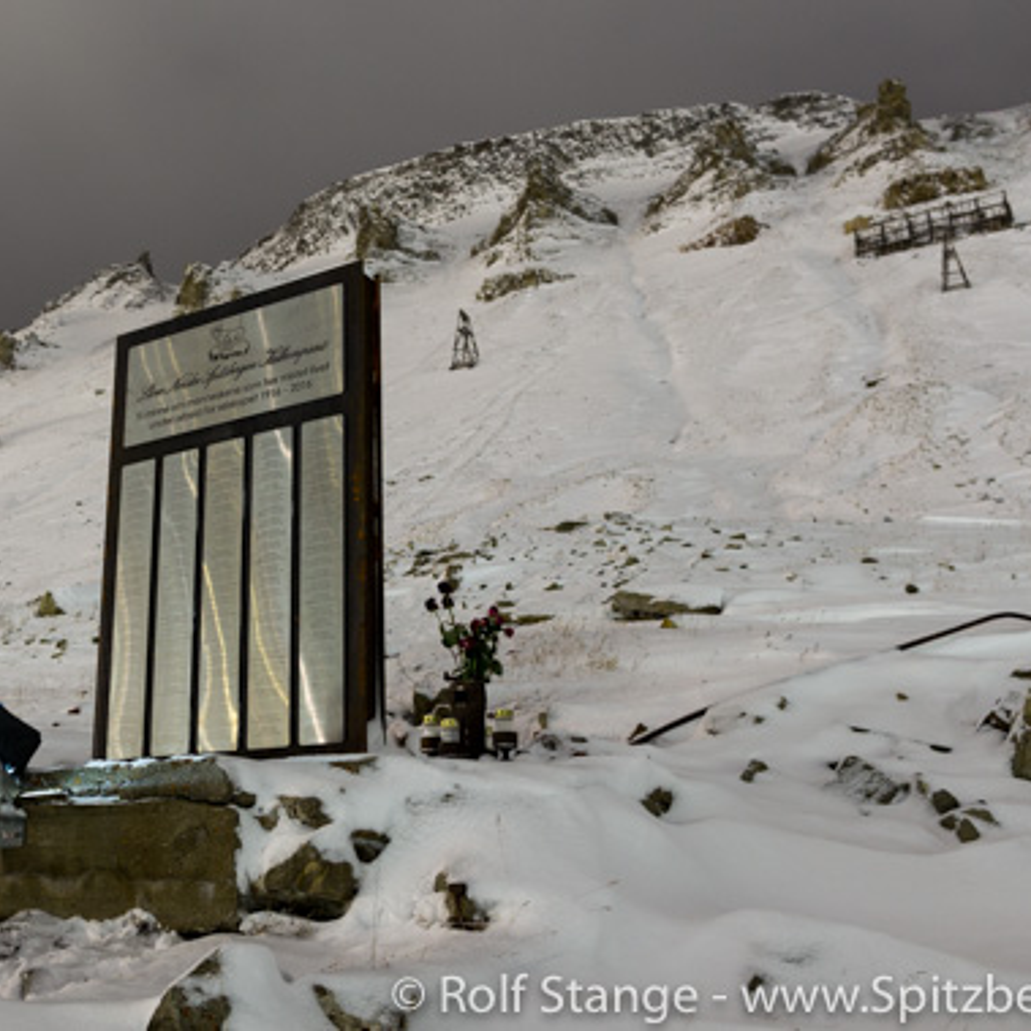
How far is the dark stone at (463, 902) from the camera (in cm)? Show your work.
Edge pixels: (441, 875), (481, 930)
Physical span ~ 32.7 cm
Apparent span = sqrt((481 - 441)**2 + (930 - 875)**2) = 68 px
Focal length ~ 910 px
Distance from the camera = focal length * physical span / apparent span = 910 * 32.7 / 68 = 437.6 cm
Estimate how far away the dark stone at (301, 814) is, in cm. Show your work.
Edge pixels: (278, 799), (331, 823)
Physical span ~ 32.5 cm
Apparent span = sqrt((331 - 278)**2 + (823 - 799)**2) = 58 px
Distance from the camera = focal length * physical span / apparent span = 910 * 32.5 / 58 = 509.9 cm
